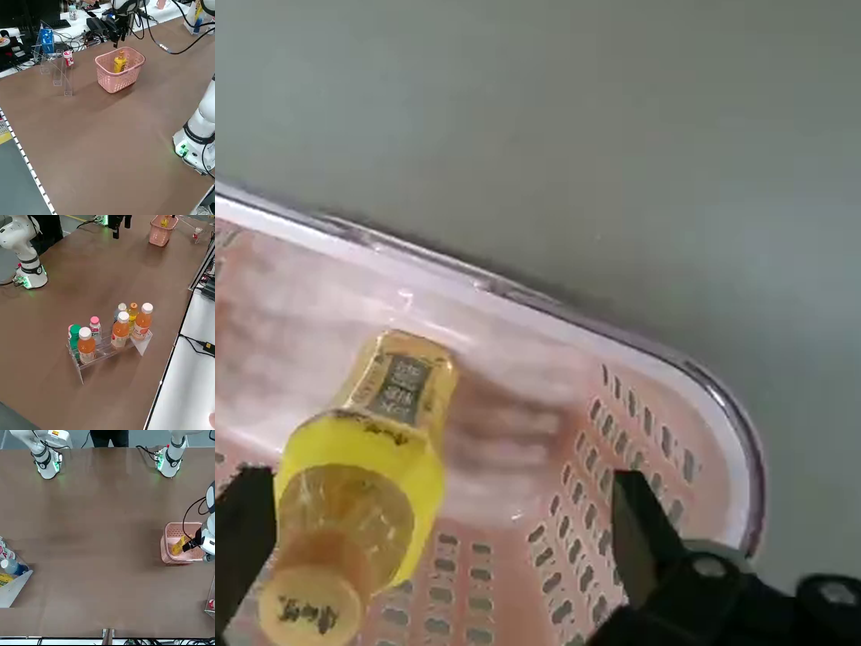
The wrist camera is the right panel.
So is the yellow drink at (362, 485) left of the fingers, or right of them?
left

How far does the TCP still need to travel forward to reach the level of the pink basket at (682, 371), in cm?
5.8 cm

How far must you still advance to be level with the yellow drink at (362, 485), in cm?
4.1 cm

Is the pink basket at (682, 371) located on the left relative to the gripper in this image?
no

